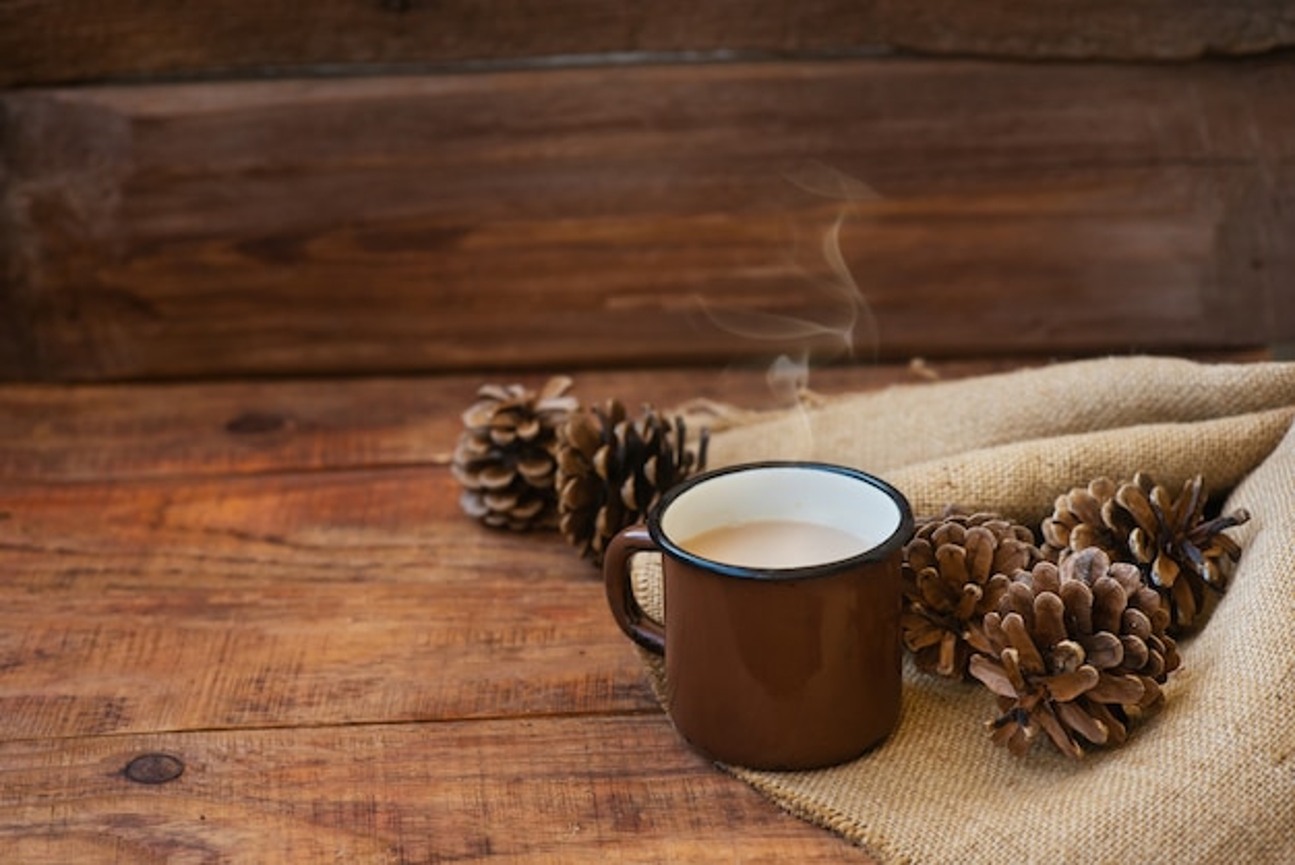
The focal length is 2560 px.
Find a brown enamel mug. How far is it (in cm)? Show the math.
Pixel: (774, 611)
Edges: (747, 464), (803, 768)
Apparent size = √((803 − 747)² + (768 − 464)²) = 309 px
Actual size ≈ 9.5 cm
Depth = focal length × actual size / apparent size = 2560 × 9.5 / 309 = 78.7 cm
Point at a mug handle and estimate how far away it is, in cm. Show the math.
Pixel: (625, 588)
Edges: (619, 532), (648, 650)
Apparent size = √((648 − 619)² + (650 − 532)²) = 122 px
Actual size ≈ 3.9 cm
Depth = focal length × actual size / apparent size = 2560 × 3.9 / 122 = 81.8 cm
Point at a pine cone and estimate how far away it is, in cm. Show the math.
Pixel: (1072, 654)
Edges: (994, 739), (1140, 576)
Apparent size = √((1140 − 994)² + (739 − 576)²) = 219 px
Actual size ≈ 6.7 cm
Depth = focal length × actual size / apparent size = 2560 × 6.7 / 219 = 78.3 cm
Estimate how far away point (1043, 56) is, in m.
1.08
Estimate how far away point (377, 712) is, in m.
0.84
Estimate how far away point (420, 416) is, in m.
1.10
